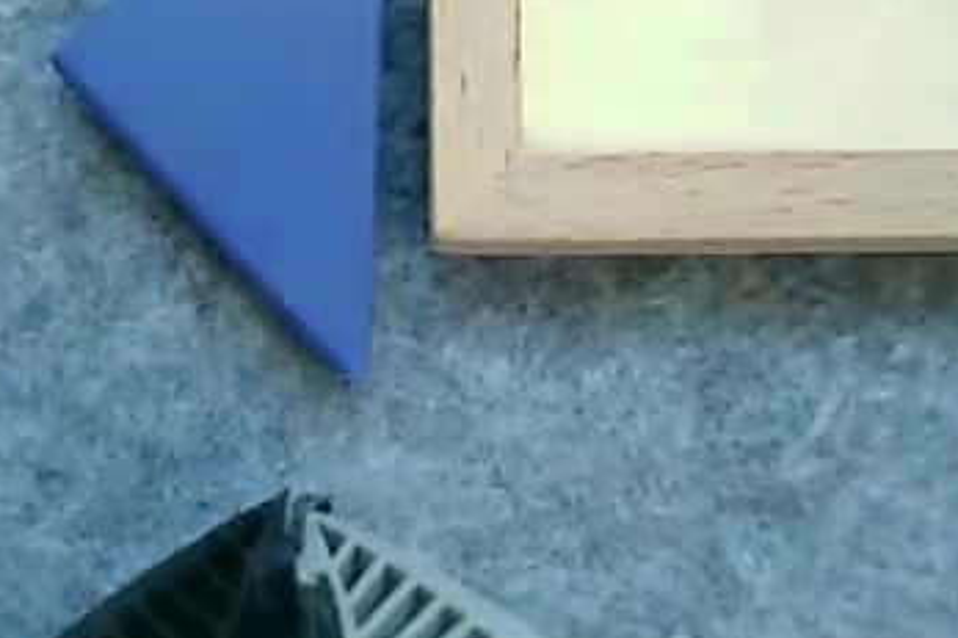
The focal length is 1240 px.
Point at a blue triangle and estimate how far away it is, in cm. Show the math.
Pixel: (227, 64)
Edge pixels: (56, 61), (379, 72)
Span in the image = sqrt((379 - 56)**2 + (72 - 61)**2) = 323 px
Physical span ~ 3.3 cm
Depth = focal length * physical span / span in the image = 1240 * 3.3 / 323 = 12.7 cm
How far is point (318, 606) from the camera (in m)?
0.11
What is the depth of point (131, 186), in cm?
13.6
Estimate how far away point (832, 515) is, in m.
0.13
